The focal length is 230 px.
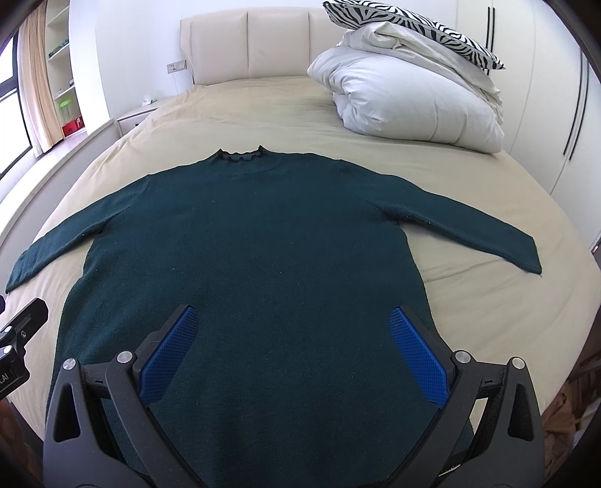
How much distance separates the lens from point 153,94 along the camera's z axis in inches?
56.80

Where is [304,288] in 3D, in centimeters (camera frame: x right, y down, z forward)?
(1.1, 5.3, 27.0)

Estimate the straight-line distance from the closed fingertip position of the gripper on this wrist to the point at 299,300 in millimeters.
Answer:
133

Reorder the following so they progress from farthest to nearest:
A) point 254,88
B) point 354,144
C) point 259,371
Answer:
point 254,88 > point 354,144 > point 259,371

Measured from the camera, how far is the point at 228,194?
1.305 ft

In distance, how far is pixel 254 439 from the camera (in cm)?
15.0

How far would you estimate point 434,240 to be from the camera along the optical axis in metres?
0.351

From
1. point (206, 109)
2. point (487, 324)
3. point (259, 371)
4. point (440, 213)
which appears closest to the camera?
point (259, 371)

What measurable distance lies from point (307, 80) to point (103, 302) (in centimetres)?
169.3

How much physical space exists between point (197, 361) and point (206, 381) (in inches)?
0.93

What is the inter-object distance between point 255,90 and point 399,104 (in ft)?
3.163

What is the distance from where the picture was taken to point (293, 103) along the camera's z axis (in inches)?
35.84

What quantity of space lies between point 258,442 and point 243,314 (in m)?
0.141

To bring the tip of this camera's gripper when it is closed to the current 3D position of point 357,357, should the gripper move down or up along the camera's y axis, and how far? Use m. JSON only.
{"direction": "down", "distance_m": 0.075}

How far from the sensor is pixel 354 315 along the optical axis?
0.781ft

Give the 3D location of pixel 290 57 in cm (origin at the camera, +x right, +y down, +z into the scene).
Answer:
(-3.1, -136.1, 131.5)

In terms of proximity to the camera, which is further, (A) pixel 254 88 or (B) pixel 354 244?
(A) pixel 254 88

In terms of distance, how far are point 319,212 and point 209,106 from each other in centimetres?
93.2

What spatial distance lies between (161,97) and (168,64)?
31.8 cm

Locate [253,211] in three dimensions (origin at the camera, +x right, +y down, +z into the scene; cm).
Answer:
(-6.6, -5.1, 36.6)

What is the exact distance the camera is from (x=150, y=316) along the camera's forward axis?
23.5 cm

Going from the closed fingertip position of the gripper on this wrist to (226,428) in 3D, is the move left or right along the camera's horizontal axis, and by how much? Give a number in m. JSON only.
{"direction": "left", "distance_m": 0.064}

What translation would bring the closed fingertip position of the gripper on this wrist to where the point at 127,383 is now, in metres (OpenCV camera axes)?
(-0.056, 0.009, -0.078)

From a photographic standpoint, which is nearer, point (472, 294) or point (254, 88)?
point (472, 294)

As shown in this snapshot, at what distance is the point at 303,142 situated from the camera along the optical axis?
1.923 feet

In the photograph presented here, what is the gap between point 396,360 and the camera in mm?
197

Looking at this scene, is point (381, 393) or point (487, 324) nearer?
point (381, 393)
